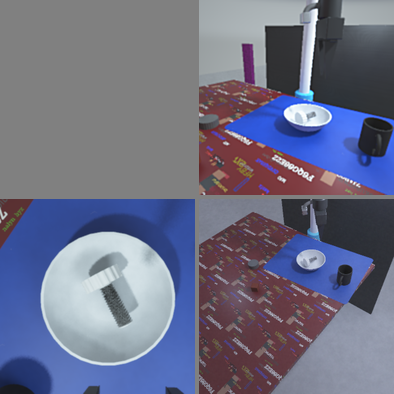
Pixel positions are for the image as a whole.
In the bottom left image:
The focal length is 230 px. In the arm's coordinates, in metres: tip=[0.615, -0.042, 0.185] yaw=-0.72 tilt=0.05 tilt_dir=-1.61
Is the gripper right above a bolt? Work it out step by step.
Bolt: pixel (109, 293)
Spot straight below the gripper: (121, 333)
Offset right in the picture ≈ -0.016 m
Offset up in the picture ≈ 0.054 m
Picture right, in the arm's axes = (cos(yaw), sin(yaw)) = (cos(-0.72), sin(-0.72)) = (0.752, -0.659)
Picture up, in the arm's axes = (-sin(yaw), cos(yaw)) = (0.659, 0.752)
Move = offset right * picture right + offset up * picture up = -0.016 * (0.752, -0.659) + 0.054 * (0.659, 0.752) = (0.024, 0.051) m
Target = tip + move = (0.615, -0.042) + (0.024, 0.051) = (0.639, 0.009) m
Length of the move = sqrt(0.024^2 + 0.051^2) = 0.056 m
Lined up (within 0.02 m)? 0.056 >= 0.02, so no
